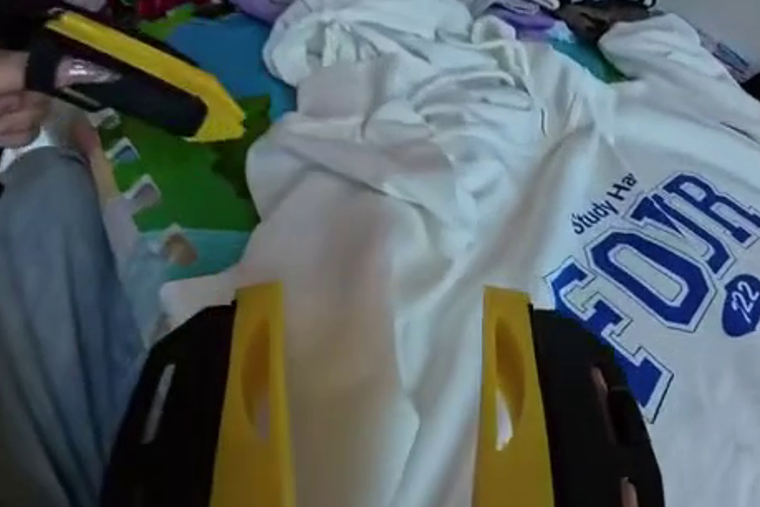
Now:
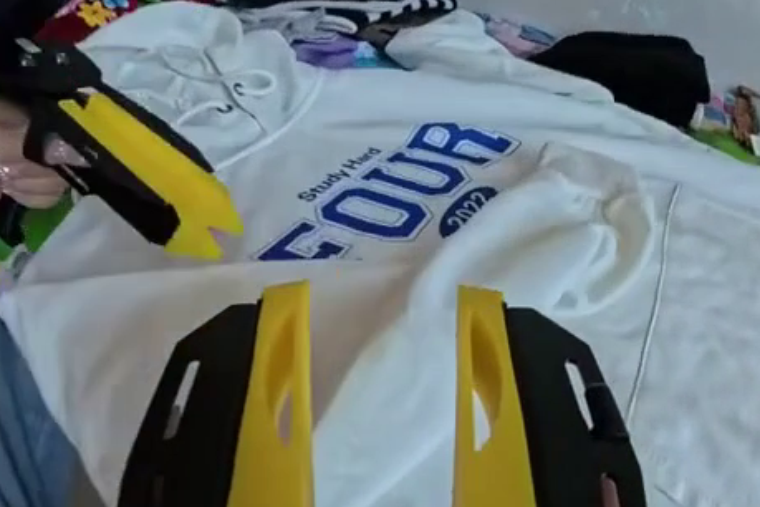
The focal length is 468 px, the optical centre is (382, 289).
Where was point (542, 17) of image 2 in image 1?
[740, 39]
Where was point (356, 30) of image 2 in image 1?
[557, 7]
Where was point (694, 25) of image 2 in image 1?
out of view
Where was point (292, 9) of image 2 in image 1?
out of view
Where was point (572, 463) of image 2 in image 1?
on the gripper
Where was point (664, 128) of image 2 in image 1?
out of view
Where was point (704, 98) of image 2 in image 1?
out of view
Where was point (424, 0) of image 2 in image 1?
out of view
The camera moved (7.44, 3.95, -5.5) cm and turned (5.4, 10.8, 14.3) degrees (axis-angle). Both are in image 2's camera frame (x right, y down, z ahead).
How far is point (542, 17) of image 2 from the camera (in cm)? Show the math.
In image 1: (740, 39)
Lens distortion: too large to triangulate
Depth ~ 86.1 cm
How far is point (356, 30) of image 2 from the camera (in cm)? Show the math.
In image 1: (557, 7)
Lens distortion: too large to triangulate
Depth ~ 66.0 cm
